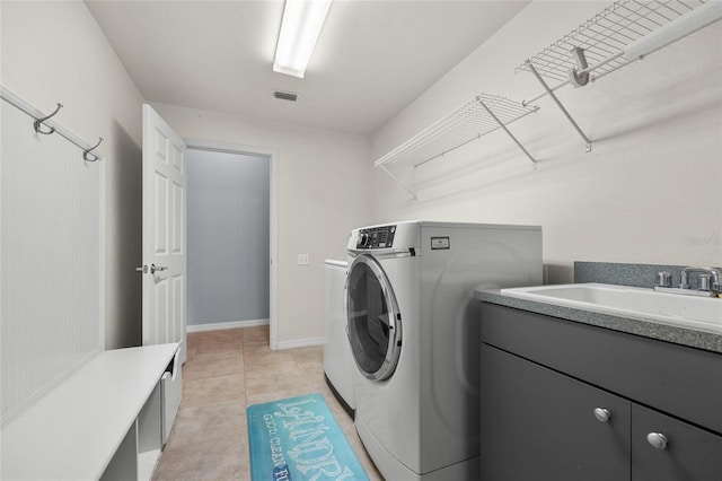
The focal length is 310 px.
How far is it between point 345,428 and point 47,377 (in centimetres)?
139

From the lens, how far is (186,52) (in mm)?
2092

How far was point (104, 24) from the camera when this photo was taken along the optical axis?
183 cm

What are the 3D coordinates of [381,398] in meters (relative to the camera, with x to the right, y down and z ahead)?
(0.10, 0.72, 1.40)

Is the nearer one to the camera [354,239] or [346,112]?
[354,239]

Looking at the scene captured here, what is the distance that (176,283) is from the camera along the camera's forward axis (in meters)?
2.55

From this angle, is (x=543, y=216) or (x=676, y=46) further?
(x=543, y=216)

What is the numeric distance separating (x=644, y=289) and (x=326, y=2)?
1.94 metres

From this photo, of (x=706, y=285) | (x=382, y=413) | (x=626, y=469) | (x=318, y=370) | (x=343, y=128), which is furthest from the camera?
(x=343, y=128)

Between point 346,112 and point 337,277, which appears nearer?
point 337,277

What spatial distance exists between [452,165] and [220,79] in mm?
1938

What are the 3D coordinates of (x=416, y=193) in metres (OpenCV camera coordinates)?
(0.50, -0.42, 2.76)

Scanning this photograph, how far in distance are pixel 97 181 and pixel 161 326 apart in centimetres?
105

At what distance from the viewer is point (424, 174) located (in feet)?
8.68

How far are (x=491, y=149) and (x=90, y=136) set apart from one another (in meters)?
2.37

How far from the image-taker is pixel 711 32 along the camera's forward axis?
105 cm

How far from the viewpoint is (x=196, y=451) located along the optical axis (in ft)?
5.19

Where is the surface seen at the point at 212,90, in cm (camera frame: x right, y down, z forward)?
(-126, -127, 259)

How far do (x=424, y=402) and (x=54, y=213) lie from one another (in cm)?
172

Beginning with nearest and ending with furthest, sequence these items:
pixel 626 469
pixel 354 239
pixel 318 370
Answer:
pixel 626 469 < pixel 354 239 < pixel 318 370

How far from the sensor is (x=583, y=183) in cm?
144

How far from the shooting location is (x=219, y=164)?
3.96 metres

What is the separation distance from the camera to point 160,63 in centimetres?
222
